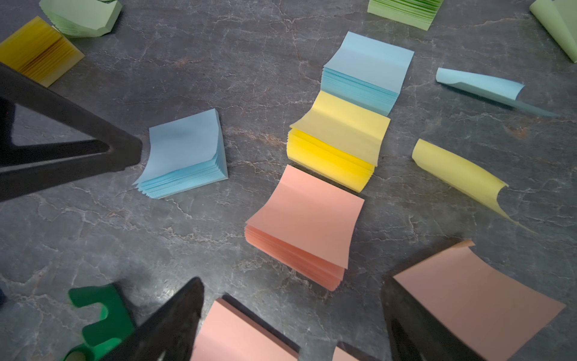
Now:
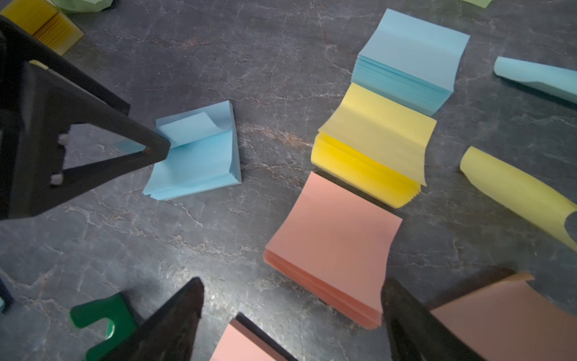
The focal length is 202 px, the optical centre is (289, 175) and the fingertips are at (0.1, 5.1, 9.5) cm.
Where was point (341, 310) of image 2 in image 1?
[315, 279]
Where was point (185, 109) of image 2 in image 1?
[177, 117]
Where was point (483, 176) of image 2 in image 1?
[430, 162]
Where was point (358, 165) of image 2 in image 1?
[326, 155]
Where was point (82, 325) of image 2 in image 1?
[77, 305]
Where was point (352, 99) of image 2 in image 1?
[321, 103]
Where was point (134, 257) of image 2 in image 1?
[127, 250]
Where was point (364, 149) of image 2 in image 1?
[329, 141]
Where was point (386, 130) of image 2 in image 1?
[350, 127]
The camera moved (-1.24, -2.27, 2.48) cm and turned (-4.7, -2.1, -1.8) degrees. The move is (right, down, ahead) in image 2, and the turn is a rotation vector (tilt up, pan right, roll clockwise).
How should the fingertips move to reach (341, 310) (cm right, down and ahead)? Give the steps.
Same point in image 1: (315, 279)
Lens distortion: small
With the camera's turn undone = (315, 279) rotated by (4.7, 2.1, 1.8) degrees = (319, 260)
Shift in y = 260 − 310 = -50 px
Pixels from centre = 260 − 175 = 85 px
Depth = (focal length × move down − pixels from centre × move ahead) ÷ shift = (202 × (-2.27) − 85 × 2.48) ÷ (-50) = (-458.54 − 210.8) ÷ (-50) = -669.34 ÷ (-50) = 13.4 cm
Right of the camera ≈ 3.4 cm
Down from the camera ≈ 8.4 cm
From the fingertips = (right, down, depth) − fingertips = (3.4, 8.4, 13.4) − (0.1, 5.1, 9.5) = (3.3, 3.3, 3.9) cm
Between the fingers? no
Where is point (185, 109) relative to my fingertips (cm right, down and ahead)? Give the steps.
Same point in image 1: (177, 117)
Lens distortion: small
With the camera's turn undone = (177, 117) rotated by (4.7, 2.1, 1.8) degrees = (186, 96)
Shift in y = 96 − 109 = -13 px
Pixels from centre = 96 − 175 = -79 px
Depth = (focal length × move down − pixels from centre × move ahead) ÷ shift = (202 × (-2.27) − (-79) × 2.48) ÷ (-13) = (-458.54 − (-195.92)) ÷ (-13) = -262.62 ÷ (-13) = 20.2 cm
Right of the camera ≈ -10.4 cm
Down from the camera ≈ -6.2 cm
From the fingertips = (right, down, depth) − fingertips = (-10.4, -6.2, 20.2) − (0.1, 5.1, 9.5) = (-10.5, -11.3, 10.7) cm
Between the fingers? no
